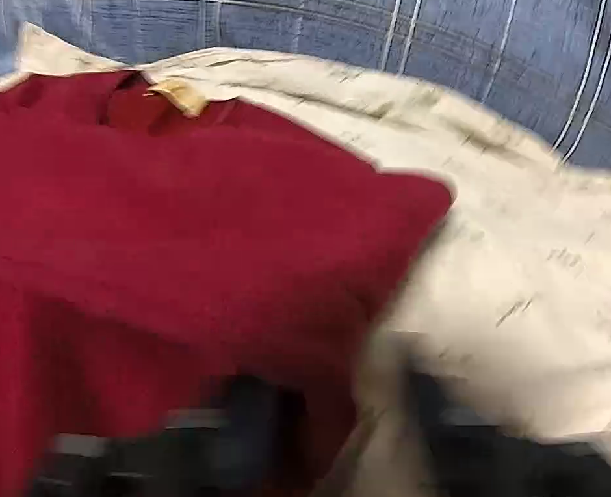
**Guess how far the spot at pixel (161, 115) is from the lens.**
Roughly 26.7 cm.

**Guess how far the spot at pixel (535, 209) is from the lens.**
Roughly 23.0 cm.

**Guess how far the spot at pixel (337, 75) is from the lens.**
Roughly 30.2 cm.

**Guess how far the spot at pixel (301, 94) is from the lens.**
Roughly 30.3 cm.

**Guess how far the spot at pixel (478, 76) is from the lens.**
Roughly 28.0 cm.

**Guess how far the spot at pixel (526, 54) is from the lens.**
Roughly 25.9 cm.

